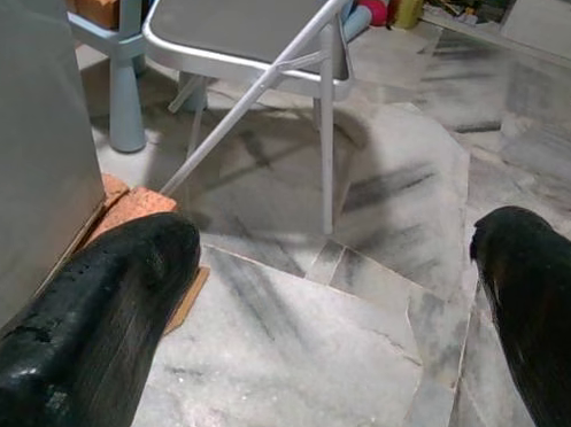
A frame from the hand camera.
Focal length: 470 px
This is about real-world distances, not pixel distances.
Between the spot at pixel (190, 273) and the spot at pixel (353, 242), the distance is 96.4 centimetres.
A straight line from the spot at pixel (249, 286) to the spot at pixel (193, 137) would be 33.0 centimetres long.
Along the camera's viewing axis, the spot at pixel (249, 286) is 92.7 centimetres out.
